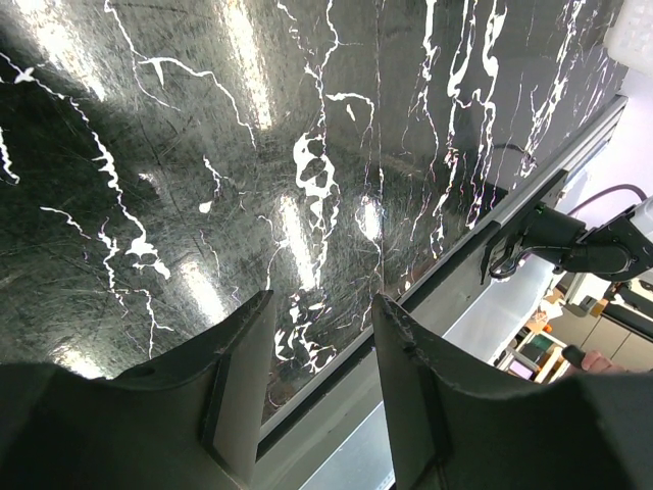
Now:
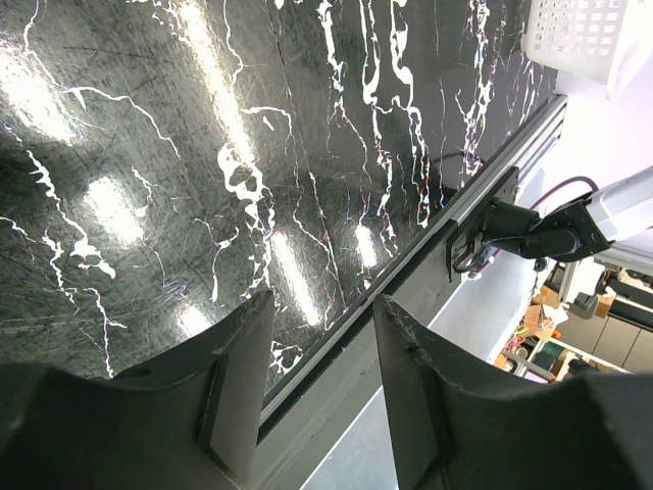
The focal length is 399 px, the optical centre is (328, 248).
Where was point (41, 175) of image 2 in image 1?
[105, 161]
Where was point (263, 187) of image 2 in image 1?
[333, 183]
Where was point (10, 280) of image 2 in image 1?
[59, 280]
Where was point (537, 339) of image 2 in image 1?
[528, 330]
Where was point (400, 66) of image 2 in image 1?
[489, 56]
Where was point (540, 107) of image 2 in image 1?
[601, 108]
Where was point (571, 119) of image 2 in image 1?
[625, 123]
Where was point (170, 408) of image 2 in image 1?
on the gripper
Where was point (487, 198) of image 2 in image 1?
[532, 201]
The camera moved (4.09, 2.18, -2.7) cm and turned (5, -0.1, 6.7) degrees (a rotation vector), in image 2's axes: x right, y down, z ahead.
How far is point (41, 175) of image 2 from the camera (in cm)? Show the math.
Same point in image 1: (105, 161)
Lens distortion: small
Corrected for the turn = (105, 161) rotated by (-5, 0.1, -6.7) degrees = (102, 223)
Shift in x = 102 - 41 = 61 px
Pixels from centre = 102 - 328 = -226 px
Depth = (focal length * move right - pixels from centre * move ahead) / shift = (399 * 4.09 - (-226) * (-2.7)) / 61 = (1631.91 - 610.2) / 61 = 1021.71 / 61 = 16.7 cm
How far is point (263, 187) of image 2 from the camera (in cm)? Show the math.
Same point in image 1: (333, 183)
Lens distortion: small
Corrected for the turn = (333, 183) rotated by (-5, 0.1, -6.7) degrees = (328, 218)
Shift in x = 328 - 263 = 65 px
Pixels from centre = 328 - 328 = 0 px
Depth = (focal length * move right - pixels from centre * move ahead) / shift = (399 * 4.09 - 0 * (-2.7)) / 65 = (1631.91 - 0) / 65 = 1631.91 / 65 = 25.1 cm
